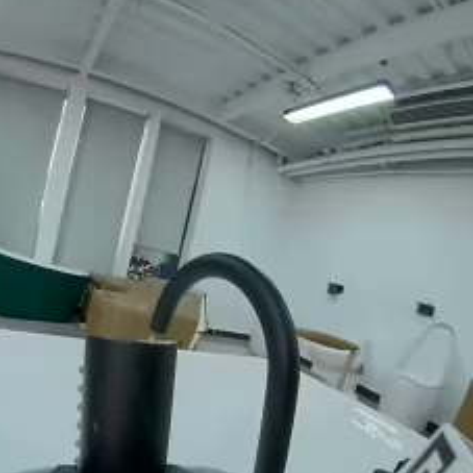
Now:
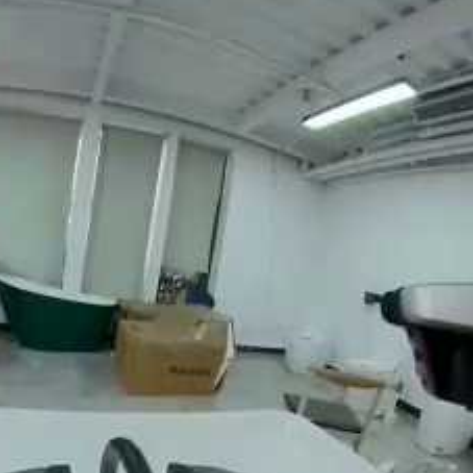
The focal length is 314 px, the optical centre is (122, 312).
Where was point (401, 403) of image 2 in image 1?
[360, 387]
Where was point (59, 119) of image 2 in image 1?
[44, 89]
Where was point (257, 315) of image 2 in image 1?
[224, 300]
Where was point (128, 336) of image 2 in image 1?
[102, 304]
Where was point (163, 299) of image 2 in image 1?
[133, 276]
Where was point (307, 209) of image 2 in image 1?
[278, 202]
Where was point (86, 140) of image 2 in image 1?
[69, 113]
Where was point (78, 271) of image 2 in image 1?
[50, 242]
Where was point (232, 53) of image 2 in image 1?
[225, 40]
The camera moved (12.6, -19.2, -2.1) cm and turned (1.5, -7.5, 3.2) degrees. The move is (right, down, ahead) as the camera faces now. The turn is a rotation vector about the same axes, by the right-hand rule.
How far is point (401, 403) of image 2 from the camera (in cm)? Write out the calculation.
Match in image 1: (360, 387)
Lens distortion: too large to triangulate
Depth by eye ≈ 264.6 cm
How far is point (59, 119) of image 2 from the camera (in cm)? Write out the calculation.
Match in image 1: (44, 89)
Lens distortion: too large to triangulate
Depth by eye ≈ 338.3 cm
